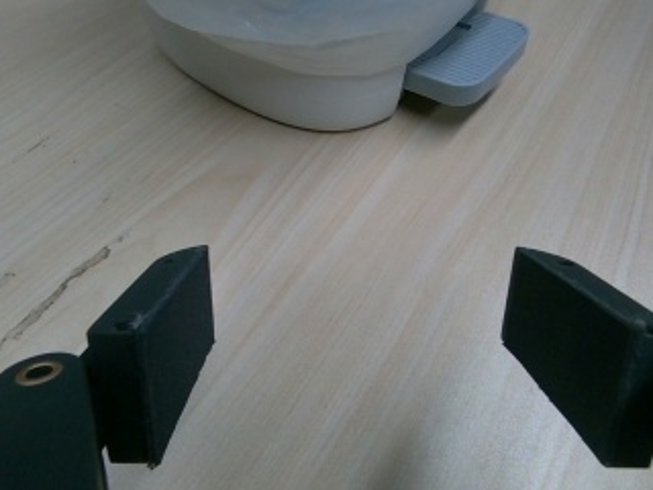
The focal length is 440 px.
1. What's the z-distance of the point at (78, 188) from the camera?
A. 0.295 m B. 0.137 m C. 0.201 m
C
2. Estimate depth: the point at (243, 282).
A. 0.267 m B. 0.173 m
B
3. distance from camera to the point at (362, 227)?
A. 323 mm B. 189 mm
B
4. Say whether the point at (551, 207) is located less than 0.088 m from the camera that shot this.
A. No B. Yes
A
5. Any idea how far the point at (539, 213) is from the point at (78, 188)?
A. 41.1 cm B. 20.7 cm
B
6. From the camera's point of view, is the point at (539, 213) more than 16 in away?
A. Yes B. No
B
